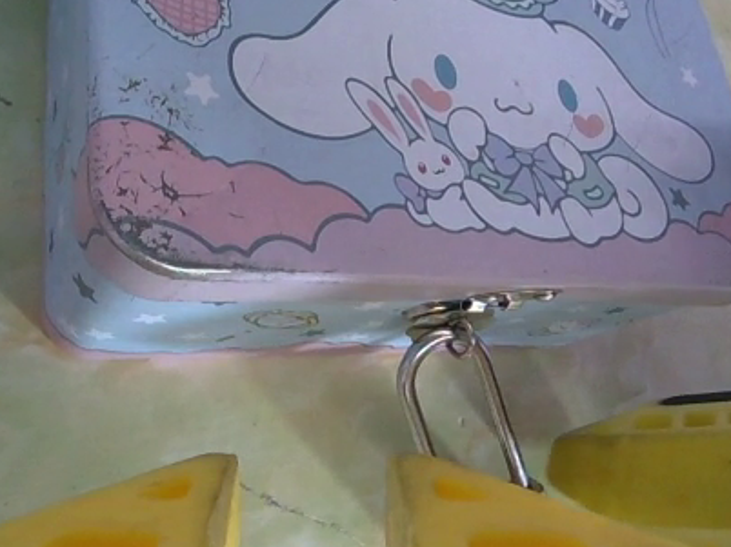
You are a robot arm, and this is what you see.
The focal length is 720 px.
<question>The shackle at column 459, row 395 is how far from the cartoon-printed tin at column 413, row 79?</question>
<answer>About 10.8cm.</answer>
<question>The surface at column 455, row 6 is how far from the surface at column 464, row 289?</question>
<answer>About 6.4cm.</answer>
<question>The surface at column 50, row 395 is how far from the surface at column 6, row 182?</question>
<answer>About 5.3cm.</answer>
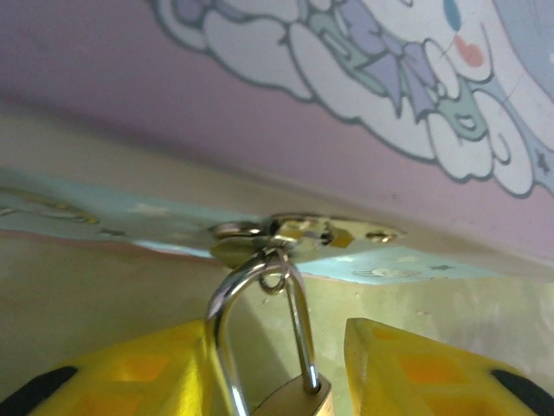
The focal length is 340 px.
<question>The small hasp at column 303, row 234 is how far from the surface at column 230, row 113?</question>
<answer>About 2.7cm.</answer>
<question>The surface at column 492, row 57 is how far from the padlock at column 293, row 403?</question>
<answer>About 9.2cm.</answer>
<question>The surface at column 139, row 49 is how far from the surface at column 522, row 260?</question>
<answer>About 7.0cm.</answer>
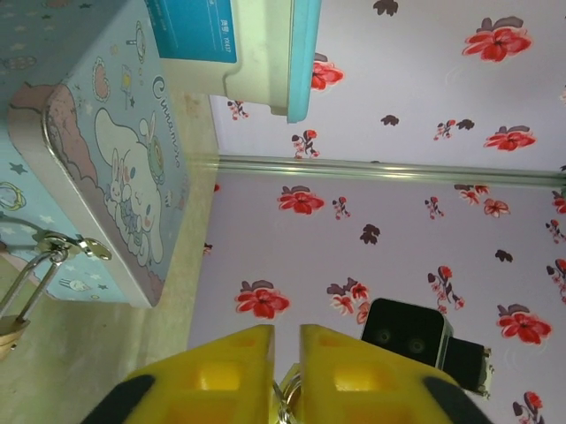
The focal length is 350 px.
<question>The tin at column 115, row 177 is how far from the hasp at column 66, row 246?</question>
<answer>About 4.7cm.</answer>
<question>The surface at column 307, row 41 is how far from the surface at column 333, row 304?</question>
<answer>About 62.1cm.</answer>
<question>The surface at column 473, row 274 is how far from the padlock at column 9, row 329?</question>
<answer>About 87.9cm.</answer>
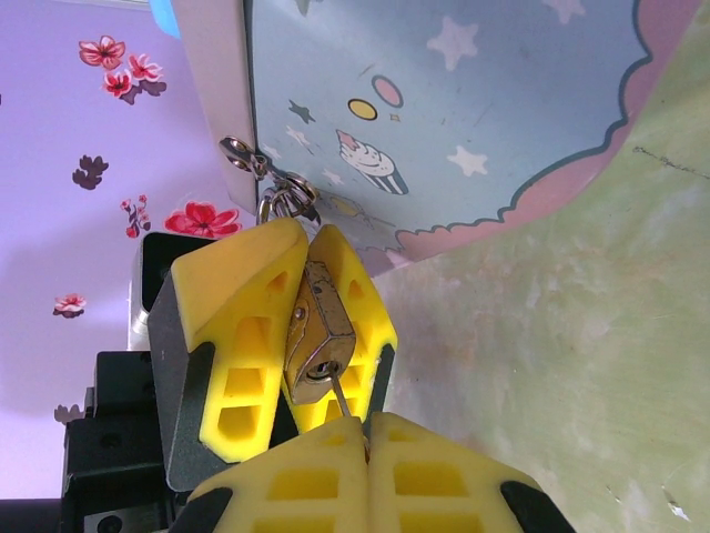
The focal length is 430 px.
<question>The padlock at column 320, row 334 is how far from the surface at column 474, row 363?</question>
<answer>About 16.9cm.</answer>
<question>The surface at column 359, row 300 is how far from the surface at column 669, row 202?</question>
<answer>About 9.6cm.</answer>
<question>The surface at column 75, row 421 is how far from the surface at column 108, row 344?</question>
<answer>About 61.4cm.</answer>
